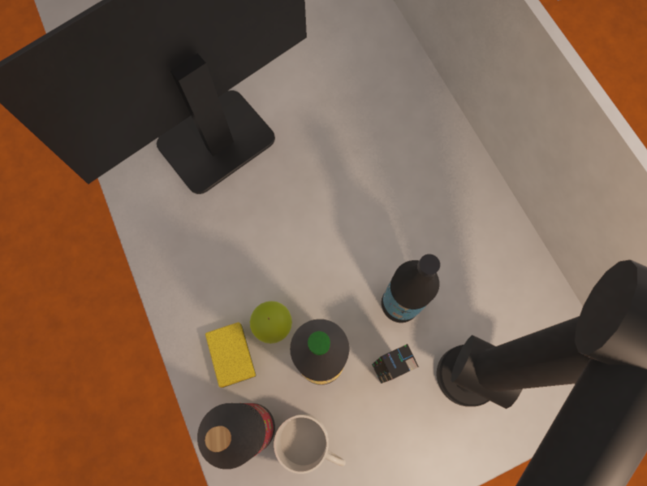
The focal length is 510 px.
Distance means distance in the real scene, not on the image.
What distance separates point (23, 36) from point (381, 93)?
1857 mm

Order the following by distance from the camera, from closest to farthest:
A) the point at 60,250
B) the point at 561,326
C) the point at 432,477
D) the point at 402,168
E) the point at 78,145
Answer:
the point at 561,326 → the point at 78,145 → the point at 432,477 → the point at 402,168 → the point at 60,250

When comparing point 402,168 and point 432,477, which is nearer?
point 432,477

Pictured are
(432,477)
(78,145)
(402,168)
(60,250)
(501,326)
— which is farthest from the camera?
(60,250)

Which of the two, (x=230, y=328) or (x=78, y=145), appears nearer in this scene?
(x=78, y=145)

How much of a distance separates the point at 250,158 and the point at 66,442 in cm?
126.6

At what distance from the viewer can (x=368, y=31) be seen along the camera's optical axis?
3.952 feet

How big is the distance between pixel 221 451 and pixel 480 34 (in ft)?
2.73

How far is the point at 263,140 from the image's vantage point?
3.640 feet

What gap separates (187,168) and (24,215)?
1.22m

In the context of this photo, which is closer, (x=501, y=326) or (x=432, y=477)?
(x=432, y=477)

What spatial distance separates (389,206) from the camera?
107.3 cm

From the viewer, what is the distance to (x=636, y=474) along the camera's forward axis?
1680 millimetres

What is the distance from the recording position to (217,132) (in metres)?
1.04

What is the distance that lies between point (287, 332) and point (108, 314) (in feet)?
3.75

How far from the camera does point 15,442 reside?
1.72 metres

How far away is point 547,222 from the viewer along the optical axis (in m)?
1.00

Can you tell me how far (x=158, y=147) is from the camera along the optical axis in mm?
1105

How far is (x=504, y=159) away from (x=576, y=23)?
156.7cm

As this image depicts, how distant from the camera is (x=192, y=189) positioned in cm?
107.5

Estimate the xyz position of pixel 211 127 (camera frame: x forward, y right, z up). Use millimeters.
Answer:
(1007, -220, 228)

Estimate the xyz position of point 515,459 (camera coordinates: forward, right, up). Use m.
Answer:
(0.925, 0.346, -0.391)

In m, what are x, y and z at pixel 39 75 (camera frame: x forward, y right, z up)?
(0.691, -0.384, 0.225)
